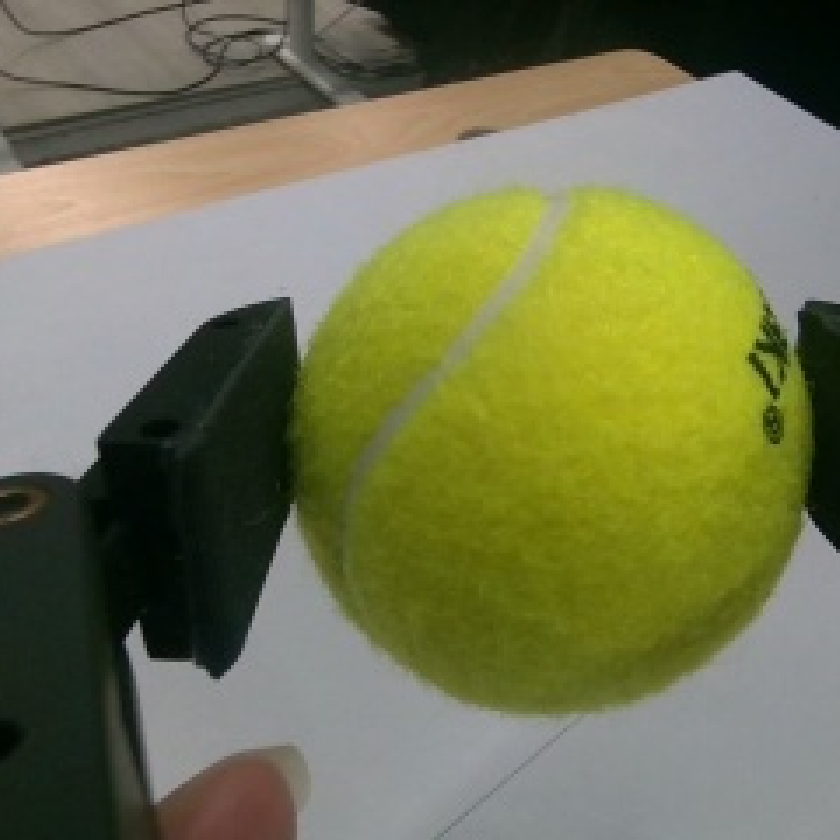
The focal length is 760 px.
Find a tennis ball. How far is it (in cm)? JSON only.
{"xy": [551, 421], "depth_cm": 8.2}
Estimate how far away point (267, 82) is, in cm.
190.3
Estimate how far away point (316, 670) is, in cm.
22.2
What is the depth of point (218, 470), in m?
0.080
